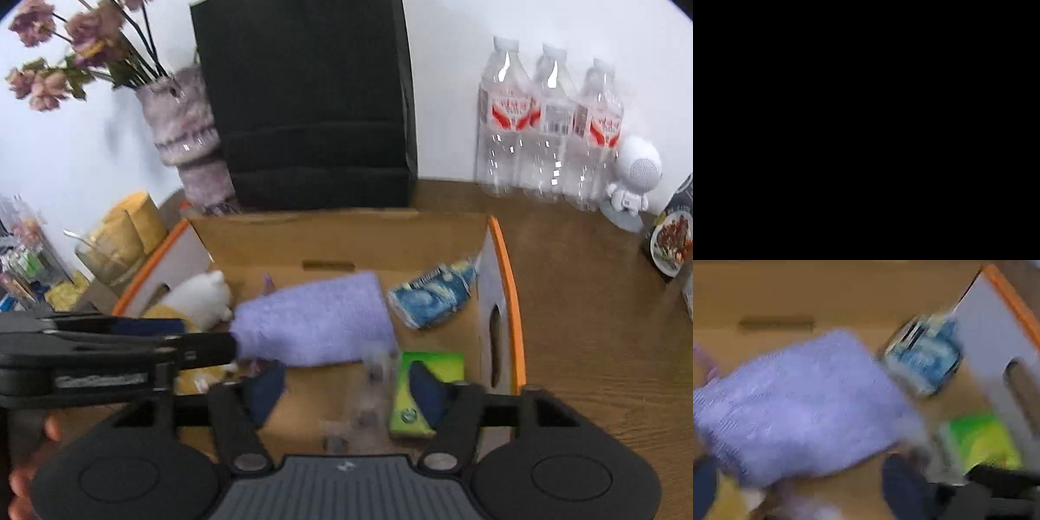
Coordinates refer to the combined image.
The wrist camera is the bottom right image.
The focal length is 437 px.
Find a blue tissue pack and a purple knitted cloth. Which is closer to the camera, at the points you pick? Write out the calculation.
Blue tissue pack: at (924, 352), depth ≈ 32.2 cm
Purple knitted cloth: at (799, 402), depth ≈ 26.5 cm
Compare the depths: 26.5 < 32.2
Closer to the camera: purple knitted cloth
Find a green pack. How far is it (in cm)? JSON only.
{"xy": [979, 440], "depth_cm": 26.8}
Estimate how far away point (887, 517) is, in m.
0.238
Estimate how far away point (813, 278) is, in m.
0.300
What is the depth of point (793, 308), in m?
0.316
